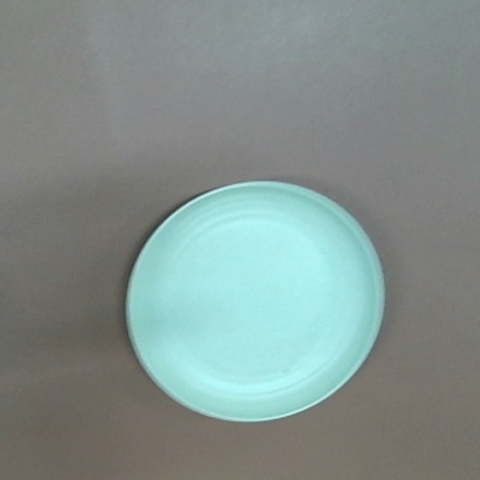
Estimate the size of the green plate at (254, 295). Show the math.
Actual size: about 22.5 cm
Edge pixels: (127, 301), (382, 301)
Size in the image = 382 - 127 = 255 px
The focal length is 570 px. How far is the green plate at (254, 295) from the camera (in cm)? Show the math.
Distance = focal length * actual size / size in the image = 570 * 22.5 / 255 = 50.3 cm
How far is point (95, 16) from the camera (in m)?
0.433
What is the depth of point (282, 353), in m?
0.533
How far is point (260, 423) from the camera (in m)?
0.572
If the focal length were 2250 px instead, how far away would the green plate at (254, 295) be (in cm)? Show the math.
Distance = focal length * actual size / size in the image = 2250 * 22.5 / 255 = 198.5 cm
